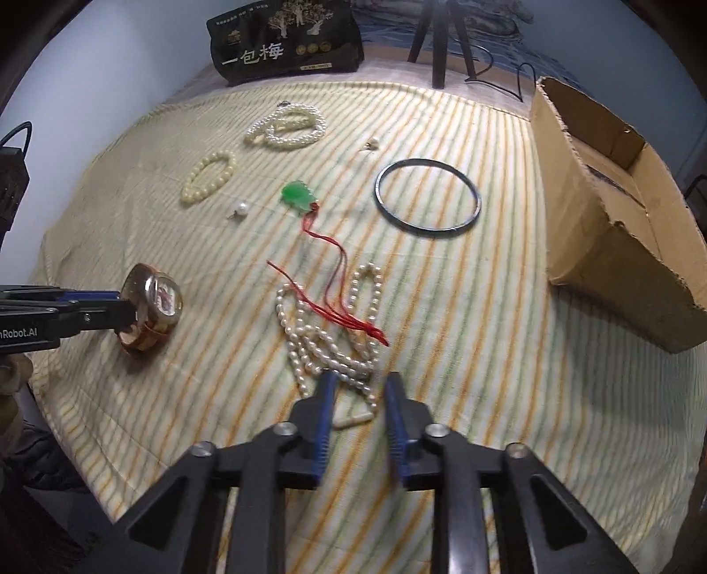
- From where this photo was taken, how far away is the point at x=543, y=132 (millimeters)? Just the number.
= 148
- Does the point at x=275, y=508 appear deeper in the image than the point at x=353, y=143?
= no
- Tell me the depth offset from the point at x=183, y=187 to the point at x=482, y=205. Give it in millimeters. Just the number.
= -31
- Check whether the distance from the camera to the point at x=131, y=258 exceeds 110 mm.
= yes
